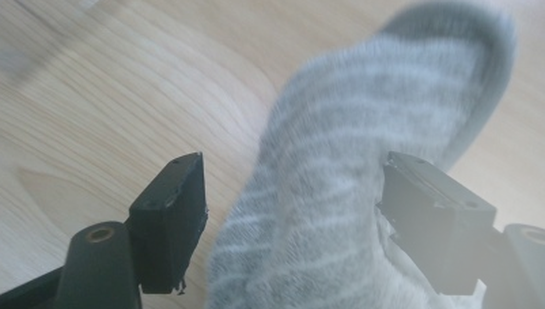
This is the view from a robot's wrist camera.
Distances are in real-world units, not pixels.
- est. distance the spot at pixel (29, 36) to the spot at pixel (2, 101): 4.7 centimeters.
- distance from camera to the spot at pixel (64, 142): 17.2 centimeters.
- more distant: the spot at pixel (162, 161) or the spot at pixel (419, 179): The spot at pixel (162, 161).
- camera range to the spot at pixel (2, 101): 17.8 centimeters.
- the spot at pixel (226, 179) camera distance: 16.7 centimeters.
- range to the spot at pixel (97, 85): 18.2 centimeters.
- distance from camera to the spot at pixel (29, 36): 19.0 centimeters.
